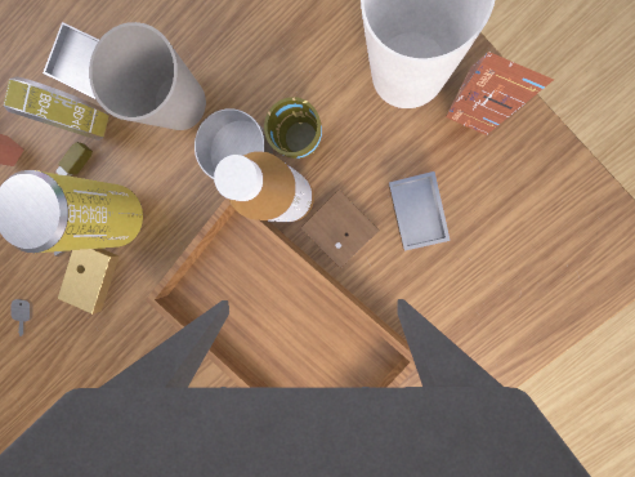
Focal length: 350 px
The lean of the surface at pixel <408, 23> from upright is 4 degrees.
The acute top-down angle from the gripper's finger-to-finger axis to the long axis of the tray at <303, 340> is 41 degrees.
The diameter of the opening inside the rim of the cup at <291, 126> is 2 in.
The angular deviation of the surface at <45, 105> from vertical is 59 degrees.
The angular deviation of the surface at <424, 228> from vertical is 90 degrees.
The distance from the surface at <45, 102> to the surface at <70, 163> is 3 in.
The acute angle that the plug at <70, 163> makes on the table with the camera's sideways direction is 48 degrees.
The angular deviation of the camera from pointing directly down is 9 degrees.
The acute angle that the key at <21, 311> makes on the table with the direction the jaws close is 85 degrees.
